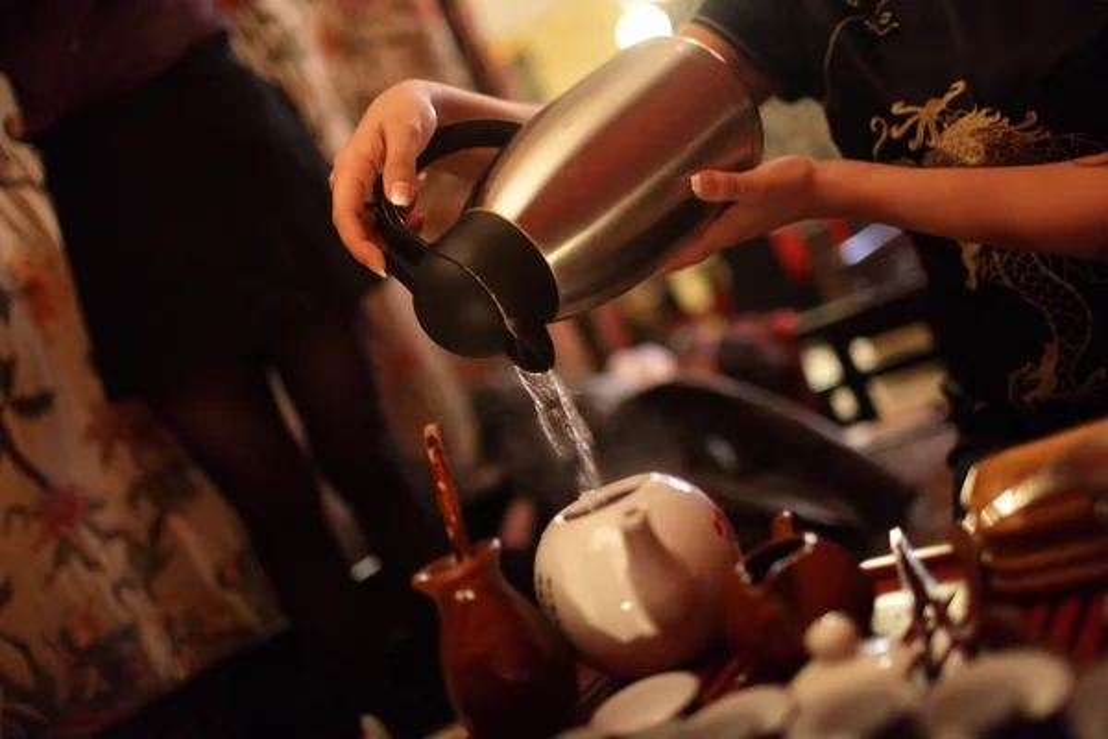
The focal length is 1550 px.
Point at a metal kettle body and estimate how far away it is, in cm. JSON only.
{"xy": [578, 200], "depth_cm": 104.8}
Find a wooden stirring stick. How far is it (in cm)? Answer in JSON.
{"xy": [445, 490], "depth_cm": 108.4}
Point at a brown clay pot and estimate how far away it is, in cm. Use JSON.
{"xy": [793, 597], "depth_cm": 97.5}
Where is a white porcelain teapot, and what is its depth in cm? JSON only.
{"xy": [638, 573], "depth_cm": 105.3}
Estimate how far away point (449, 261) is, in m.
1.006
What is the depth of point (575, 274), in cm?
105.4
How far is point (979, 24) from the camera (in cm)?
113.8
